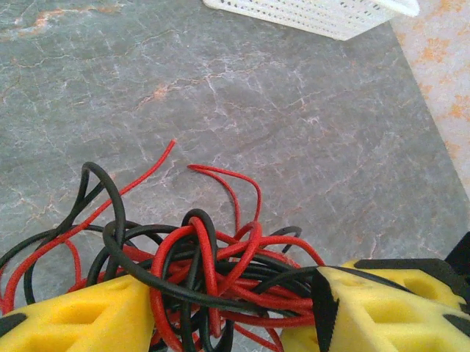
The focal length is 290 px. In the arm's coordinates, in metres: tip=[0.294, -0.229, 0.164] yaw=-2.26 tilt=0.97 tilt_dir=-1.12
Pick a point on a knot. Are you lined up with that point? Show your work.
Knot: pixel (212, 264)
Going straight down, the gripper lands at: (234, 283)
Offset right in the image ~ -0.009 m
Offset up in the image ~ 0.006 m
Image right, in the arm's axes = (cos(yaw), sin(yaw)) = (cos(-2.26), sin(-2.26)) = (-0.636, -0.772)
Image up, in the arm's axes = (-sin(yaw), cos(yaw)) = (0.772, -0.636)
Move = offset right * image right + offset up * image up = -0.009 * (-0.636, -0.772) + 0.006 * (0.772, -0.636) = (0.010, 0.003) m
New position = tip + move = (0.294, -0.229) + (0.010, 0.003) = (0.304, -0.226) m
Distance to move = sqrt(0.010**2 + 0.003**2) = 0.010 m
Lined up (within 0.02 m)? 0.010 < 0.02, so yes
